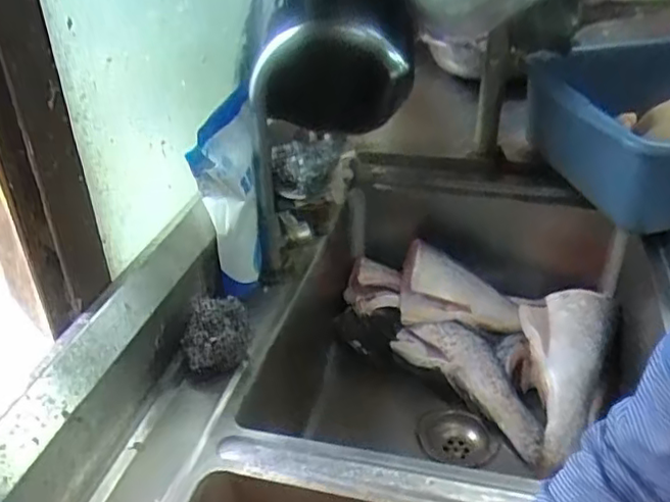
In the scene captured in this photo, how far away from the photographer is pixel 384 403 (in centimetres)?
94.3

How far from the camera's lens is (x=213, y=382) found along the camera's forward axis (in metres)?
0.681

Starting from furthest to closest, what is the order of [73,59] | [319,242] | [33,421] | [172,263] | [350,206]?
[350,206], [319,242], [172,263], [73,59], [33,421]

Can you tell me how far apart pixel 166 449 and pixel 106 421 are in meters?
0.077

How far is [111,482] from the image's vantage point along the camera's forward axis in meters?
0.547

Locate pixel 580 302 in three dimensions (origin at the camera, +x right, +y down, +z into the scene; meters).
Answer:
(0.351, 0.074, 0.923)

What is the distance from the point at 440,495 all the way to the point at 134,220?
15.67 inches

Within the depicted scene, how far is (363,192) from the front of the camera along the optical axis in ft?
3.362

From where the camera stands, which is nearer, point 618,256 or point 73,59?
point 73,59

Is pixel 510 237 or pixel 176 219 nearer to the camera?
pixel 176 219

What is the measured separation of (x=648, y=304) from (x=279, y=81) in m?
0.587

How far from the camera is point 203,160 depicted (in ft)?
2.286

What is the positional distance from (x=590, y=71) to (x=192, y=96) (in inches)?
25.32

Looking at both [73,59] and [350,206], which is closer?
[73,59]

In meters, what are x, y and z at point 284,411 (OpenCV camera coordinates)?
(-0.070, 0.222, 0.893)

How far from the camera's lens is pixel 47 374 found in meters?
0.499

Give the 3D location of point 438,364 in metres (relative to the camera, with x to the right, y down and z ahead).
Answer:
(0.147, 0.161, 0.913)

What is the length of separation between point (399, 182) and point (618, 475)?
769mm

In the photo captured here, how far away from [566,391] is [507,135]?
1.406 ft

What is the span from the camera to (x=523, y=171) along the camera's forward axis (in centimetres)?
106.0

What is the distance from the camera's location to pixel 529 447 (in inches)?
33.60

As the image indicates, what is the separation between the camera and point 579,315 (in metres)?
0.912

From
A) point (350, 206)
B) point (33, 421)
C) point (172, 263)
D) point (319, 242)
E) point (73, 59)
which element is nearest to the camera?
point (33, 421)
